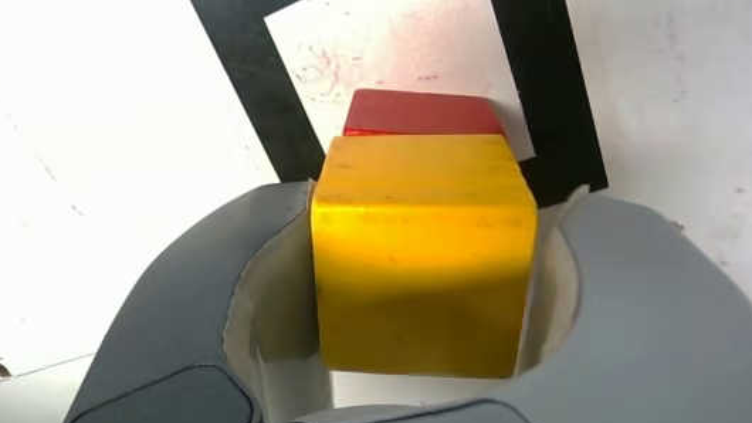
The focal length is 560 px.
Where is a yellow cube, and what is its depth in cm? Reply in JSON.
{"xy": [422, 253], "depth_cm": 9.8}
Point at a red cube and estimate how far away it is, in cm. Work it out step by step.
Pixel: (423, 112)
Edges: (349, 112), (495, 112)
Size in the image = 495 - 349 = 146 px
Actual size ~ 4.1 cm
Distance from the camera = focal length * actual size / size in the image = 560 * 4.1 / 146 = 15.7 cm
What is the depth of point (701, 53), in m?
0.151
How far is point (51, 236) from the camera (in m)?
0.212
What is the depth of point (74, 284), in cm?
22.2
